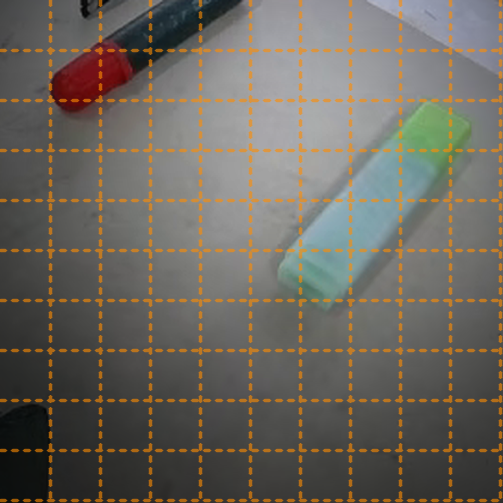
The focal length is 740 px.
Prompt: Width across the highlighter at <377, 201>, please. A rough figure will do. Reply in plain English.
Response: roughly 0.02 m

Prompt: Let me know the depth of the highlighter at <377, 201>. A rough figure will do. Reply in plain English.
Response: I'd estimate 0.23 m.

